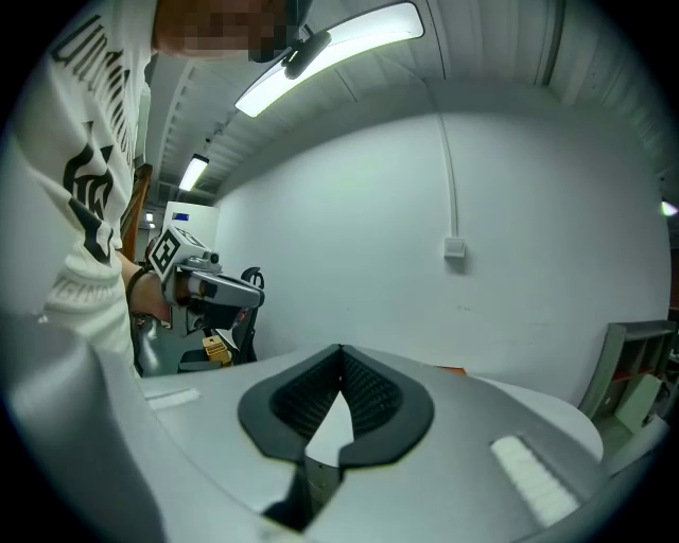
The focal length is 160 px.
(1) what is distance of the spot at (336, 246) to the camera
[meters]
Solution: 0.981 meters
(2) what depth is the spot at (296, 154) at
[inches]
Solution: 49.7 inches
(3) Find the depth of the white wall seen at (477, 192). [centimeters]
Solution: 59.1 centimeters
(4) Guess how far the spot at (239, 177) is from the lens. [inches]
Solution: 74.5 inches
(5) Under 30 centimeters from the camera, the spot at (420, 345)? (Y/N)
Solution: N
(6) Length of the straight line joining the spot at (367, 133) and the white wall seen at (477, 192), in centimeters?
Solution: 80.6 centimeters
